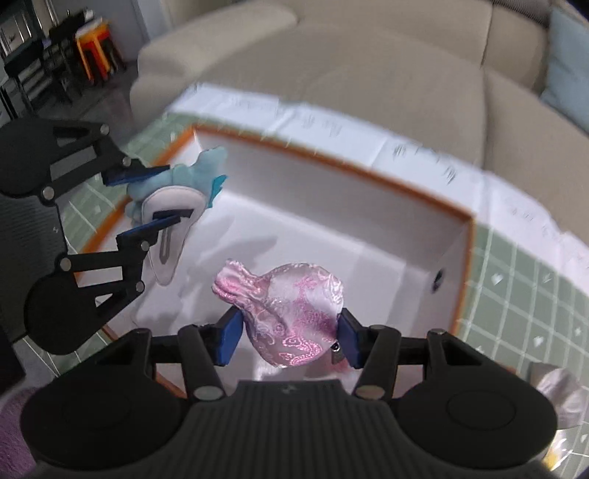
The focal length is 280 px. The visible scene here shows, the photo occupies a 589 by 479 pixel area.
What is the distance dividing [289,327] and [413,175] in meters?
0.308

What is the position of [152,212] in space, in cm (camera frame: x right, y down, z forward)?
(-8.8, -2.3, 16.1)

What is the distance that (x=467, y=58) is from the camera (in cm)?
60.8

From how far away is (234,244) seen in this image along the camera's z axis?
0.314 m

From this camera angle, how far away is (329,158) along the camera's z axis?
214 mm

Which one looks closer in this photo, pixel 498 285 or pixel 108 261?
pixel 108 261

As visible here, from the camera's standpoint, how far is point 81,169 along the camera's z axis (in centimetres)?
11.1

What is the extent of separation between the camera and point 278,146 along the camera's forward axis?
22.8 centimetres

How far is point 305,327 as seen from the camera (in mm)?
138

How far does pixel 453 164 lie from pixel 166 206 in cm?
40.0

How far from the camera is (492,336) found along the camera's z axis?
234 mm

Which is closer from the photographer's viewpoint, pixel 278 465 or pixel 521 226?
pixel 278 465

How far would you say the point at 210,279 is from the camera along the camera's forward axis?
0.974 ft

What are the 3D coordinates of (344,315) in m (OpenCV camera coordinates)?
(0.027, 0.034, 0.135)

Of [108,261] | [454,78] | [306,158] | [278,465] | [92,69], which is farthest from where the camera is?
[92,69]

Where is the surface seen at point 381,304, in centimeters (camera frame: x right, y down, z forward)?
(9.2, 5.6, 26.5)

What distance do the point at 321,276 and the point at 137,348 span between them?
96 mm

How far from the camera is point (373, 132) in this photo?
0.401 metres

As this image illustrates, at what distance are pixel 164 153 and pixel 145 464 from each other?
0.267m

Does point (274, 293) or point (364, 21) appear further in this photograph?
point (364, 21)

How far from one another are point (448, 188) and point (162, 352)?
0.385 metres

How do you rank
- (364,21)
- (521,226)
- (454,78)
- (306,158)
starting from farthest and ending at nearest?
(364,21) > (454,78) > (521,226) > (306,158)

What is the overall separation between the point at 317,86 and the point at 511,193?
409mm
